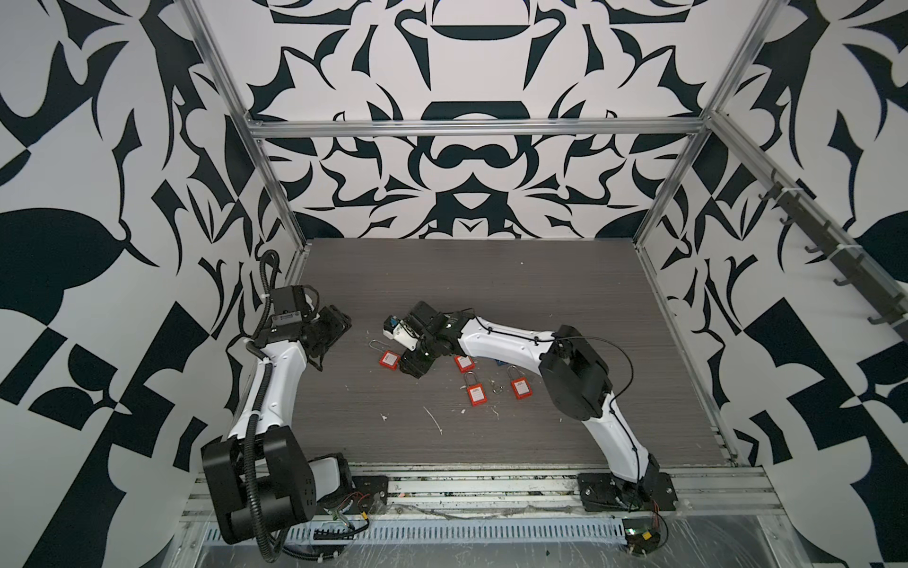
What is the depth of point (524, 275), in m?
1.185
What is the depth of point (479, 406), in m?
0.877
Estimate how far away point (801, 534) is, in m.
0.703
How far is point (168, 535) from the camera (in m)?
0.711
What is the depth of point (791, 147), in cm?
72.8
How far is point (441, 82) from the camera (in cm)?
89.6
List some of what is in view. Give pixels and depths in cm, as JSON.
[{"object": "white slotted cable duct", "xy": [427, 531], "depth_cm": 71.5}, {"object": "black corrugated cable hose", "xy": [253, 347], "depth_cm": 60.1}, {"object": "aluminium base rail", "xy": [634, 493], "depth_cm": 65.1}, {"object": "black hook rail", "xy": [798, 210], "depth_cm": 66.6}, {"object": "small electronics board", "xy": [642, 535], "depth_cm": 71.4}]
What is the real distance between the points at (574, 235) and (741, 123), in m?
0.543
